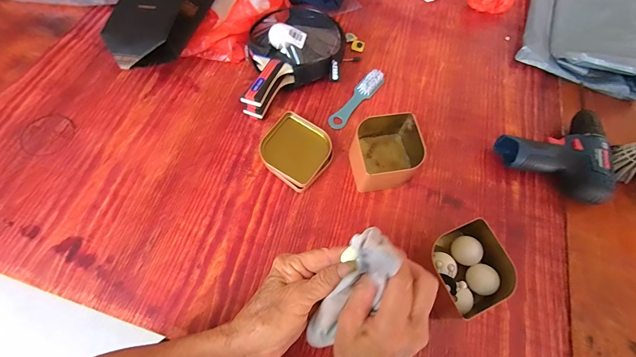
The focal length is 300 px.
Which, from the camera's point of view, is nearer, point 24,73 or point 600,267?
point 600,267

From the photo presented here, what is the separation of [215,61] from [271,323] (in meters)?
0.476

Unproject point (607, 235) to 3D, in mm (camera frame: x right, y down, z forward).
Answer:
(437, 86, 456)

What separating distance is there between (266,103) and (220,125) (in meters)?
0.086

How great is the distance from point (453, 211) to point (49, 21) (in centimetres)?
81.1

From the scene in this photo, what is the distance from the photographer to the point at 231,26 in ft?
1.751

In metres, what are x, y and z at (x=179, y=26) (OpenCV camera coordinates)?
(-0.221, -0.243, 0.481)

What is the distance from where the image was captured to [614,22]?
0.612 m

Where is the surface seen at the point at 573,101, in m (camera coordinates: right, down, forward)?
(0.491, -0.148, 0.580)

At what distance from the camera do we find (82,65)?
524 mm

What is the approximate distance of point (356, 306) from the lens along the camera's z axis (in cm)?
25.1

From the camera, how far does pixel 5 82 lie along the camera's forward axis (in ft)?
1.631

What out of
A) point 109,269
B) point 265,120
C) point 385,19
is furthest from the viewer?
point 385,19

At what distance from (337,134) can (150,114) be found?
30.9cm

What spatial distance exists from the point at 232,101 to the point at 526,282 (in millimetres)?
530

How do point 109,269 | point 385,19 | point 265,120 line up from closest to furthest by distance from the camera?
point 109,269, point 265,120, point 385,19

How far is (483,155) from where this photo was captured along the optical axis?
1.665 feet

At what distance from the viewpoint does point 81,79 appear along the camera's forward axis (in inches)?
20.19

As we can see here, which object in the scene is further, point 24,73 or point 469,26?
point 469,26

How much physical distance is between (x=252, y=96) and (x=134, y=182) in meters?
0.216

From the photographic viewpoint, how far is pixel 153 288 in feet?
1.279

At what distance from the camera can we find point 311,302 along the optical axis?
0.251 meters

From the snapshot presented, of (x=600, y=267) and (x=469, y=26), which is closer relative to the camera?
(x=600, y=267)
